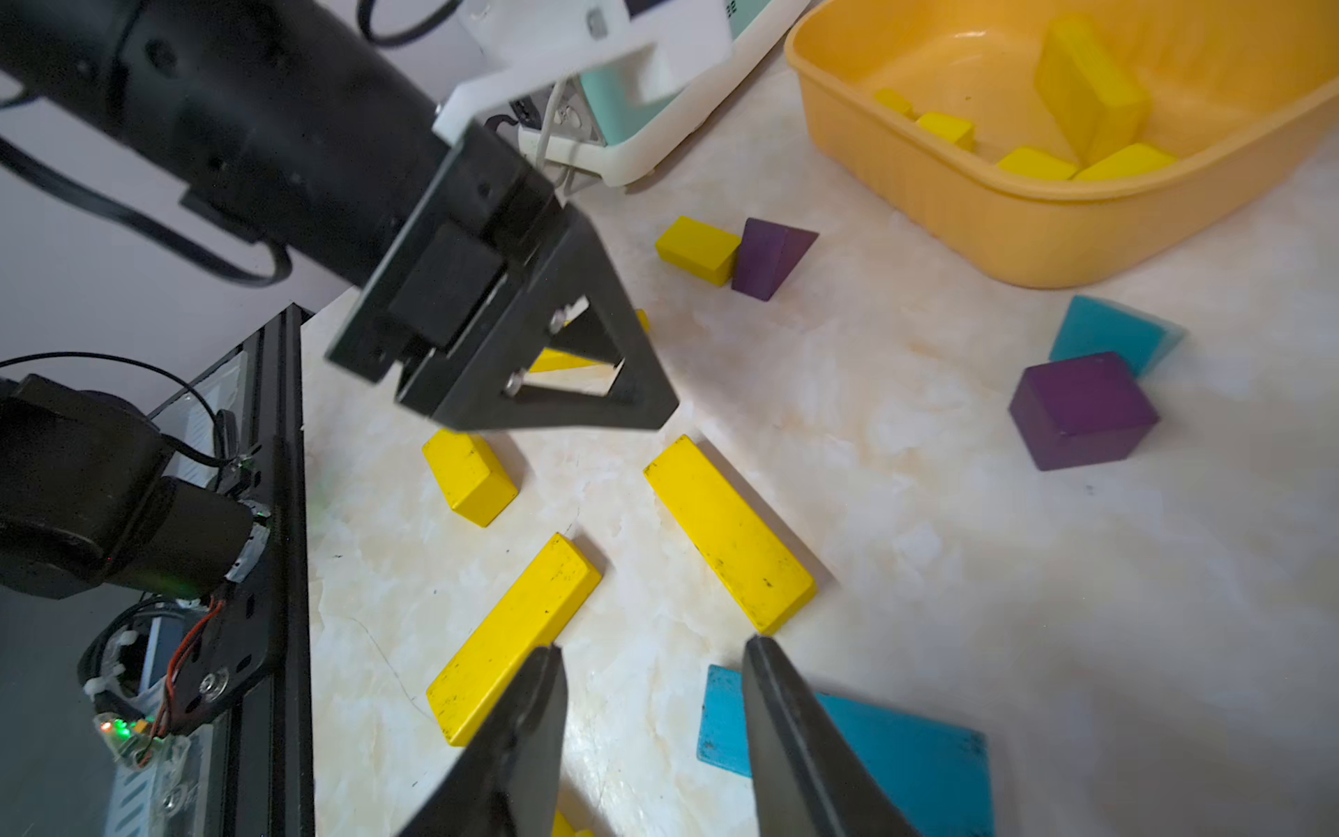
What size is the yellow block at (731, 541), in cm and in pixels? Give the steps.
True size ≈ 9.1 cm
Edge pixels: (658, 457), (793, 613)
Size in the image = √((793 − 658)² + (613 − 457)²) = 206 px
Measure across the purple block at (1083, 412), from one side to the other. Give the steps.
True size ≈ 3.8 cm
Edge pixels: (1073, 359), (1093, 463)
Size in the image = √((1093 − 1073)² + (463 − 359)²) = 106 px
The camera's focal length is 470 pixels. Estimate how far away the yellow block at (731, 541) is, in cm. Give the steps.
Distance = focal length × true size / size in the image = 470 × 9.1 / 206 = 20.8 cm
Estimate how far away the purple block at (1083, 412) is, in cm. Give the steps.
Distance = focal length × true size / size in the image = 470 × 3.8 / 106 = 16.8 cm
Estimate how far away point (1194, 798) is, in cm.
13.5
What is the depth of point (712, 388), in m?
0.269
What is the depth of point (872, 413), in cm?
22.8
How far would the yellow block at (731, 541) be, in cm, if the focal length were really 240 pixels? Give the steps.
Distance = focal length × true size / size in the image = 240 × 9.1 / 206 = 10.6 cm
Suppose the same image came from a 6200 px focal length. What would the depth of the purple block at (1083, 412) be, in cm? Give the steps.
Distance = focal length × true size / size in the image = 6200 × 3.8 / 106 = 222.3 cm
